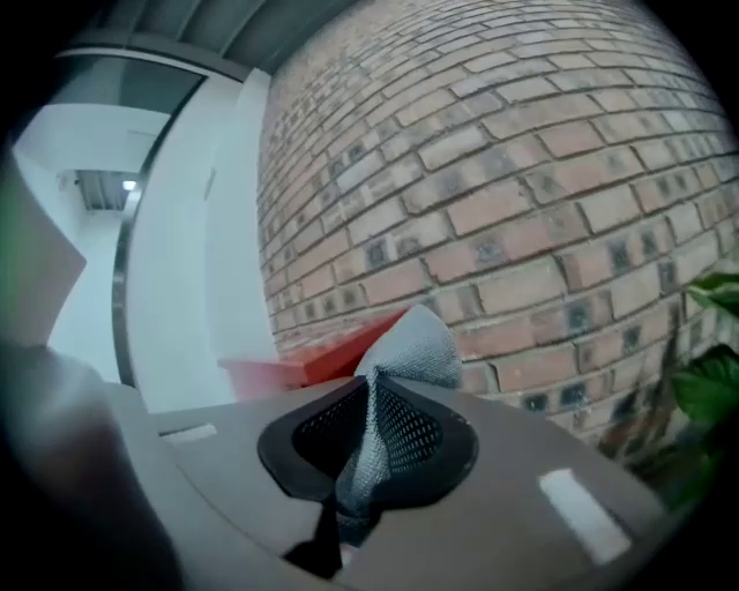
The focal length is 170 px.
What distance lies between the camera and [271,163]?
1.770 ft

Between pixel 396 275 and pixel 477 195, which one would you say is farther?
pixel 396 275

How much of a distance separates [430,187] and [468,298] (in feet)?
0.59

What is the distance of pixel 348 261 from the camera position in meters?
0.34

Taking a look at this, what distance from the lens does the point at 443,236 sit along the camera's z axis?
242 mm

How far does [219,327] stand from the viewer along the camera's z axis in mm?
468

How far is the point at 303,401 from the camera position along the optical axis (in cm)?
7.1

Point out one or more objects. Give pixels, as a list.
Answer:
- grey cloth (412, 350)

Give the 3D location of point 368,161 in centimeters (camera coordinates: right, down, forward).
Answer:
(-0.6, -26.2, 30.2)

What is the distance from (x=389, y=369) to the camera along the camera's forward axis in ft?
0.36

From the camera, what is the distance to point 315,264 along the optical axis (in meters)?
0.40

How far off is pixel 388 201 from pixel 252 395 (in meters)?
0.38

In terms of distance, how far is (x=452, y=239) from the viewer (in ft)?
0.77

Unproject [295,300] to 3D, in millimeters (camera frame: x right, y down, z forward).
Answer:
(-210, 25, 453)

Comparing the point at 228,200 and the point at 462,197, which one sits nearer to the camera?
the point at 462,197

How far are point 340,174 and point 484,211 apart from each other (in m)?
0.31

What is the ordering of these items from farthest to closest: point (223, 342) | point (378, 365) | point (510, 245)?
point (223, 342)
point (510, 245)
point (378, 365)

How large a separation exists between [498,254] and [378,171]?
0.837 ft
